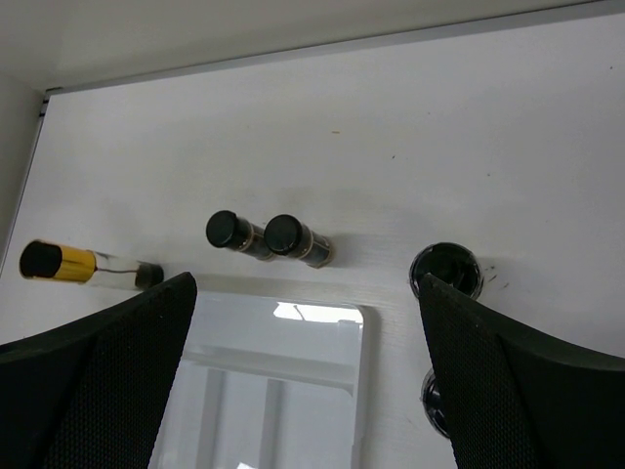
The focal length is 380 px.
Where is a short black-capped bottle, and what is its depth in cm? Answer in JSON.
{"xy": [289, 238], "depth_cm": 37.3}
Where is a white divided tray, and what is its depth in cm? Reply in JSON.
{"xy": [268, 395], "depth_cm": 45.0}
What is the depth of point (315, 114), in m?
0.52
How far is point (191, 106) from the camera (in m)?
0.60
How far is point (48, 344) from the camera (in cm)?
7.9
